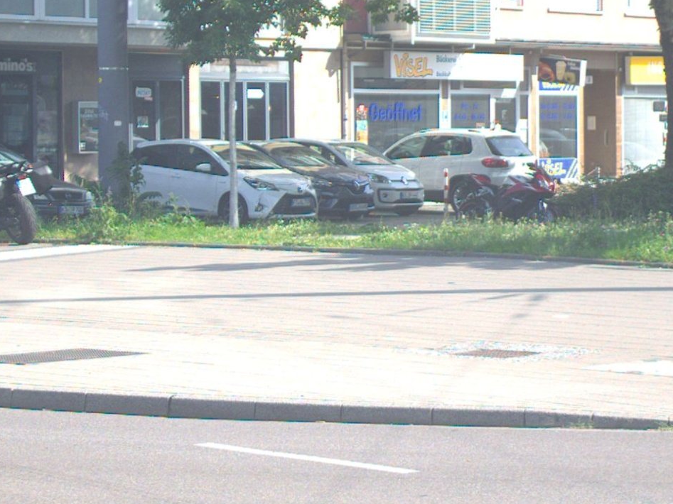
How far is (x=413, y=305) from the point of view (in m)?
18.3

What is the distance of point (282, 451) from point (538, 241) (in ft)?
44.3

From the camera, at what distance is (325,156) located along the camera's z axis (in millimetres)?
41523

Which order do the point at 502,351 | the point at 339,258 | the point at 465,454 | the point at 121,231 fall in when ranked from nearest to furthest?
the point at 465,454 → the point at 502,351 → the point at 339,258 → the point at 121,231

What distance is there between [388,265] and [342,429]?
10.5 meters

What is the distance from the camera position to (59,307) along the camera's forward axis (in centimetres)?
1751

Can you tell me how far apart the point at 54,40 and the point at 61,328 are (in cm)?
3102

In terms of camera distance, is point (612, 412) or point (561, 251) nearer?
point (612, 412)

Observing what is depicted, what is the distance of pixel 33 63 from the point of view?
1853 inches

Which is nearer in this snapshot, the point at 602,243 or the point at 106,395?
the point at 106,395

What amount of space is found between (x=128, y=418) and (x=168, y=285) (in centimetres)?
859

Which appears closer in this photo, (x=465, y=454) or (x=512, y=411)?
(x=465, y=454)

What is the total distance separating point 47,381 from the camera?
43.5 ft

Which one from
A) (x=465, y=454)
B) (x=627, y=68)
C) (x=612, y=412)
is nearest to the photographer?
(x=465, y=454)

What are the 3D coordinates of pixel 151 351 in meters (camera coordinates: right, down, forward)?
(-1.08, 0.57, 14.16)

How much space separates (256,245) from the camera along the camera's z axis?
23.8 m

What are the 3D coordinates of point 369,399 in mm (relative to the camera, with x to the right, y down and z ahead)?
(169, 746, 12440)

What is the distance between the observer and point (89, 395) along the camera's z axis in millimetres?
12415

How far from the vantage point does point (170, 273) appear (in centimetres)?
2114

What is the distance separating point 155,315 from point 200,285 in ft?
9.77

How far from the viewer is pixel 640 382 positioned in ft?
42.5

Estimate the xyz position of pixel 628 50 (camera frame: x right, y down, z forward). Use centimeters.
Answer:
(737, -505, 6138)

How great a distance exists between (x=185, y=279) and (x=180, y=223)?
652cm
